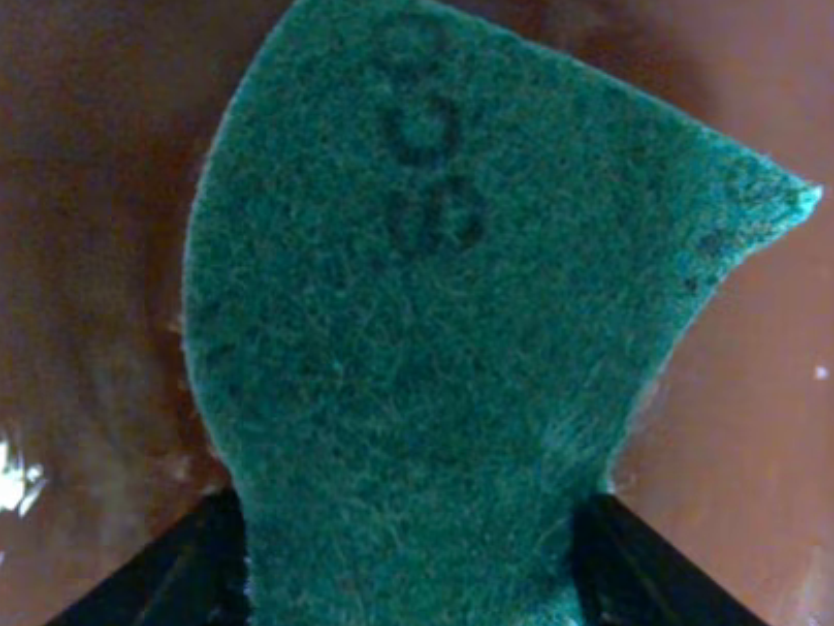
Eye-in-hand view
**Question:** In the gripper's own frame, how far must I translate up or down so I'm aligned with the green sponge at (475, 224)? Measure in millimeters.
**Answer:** 43mm up

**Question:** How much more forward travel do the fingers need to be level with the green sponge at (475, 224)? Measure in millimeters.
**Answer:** about 7mm

